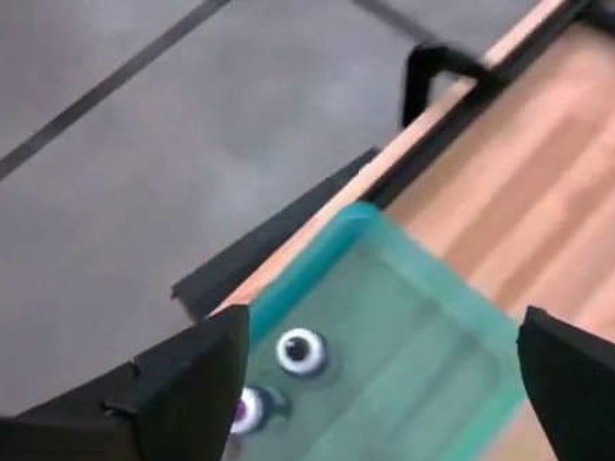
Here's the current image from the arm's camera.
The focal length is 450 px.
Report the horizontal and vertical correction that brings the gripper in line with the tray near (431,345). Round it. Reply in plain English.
Slide 6 centimeters right and 14 centimeters down.

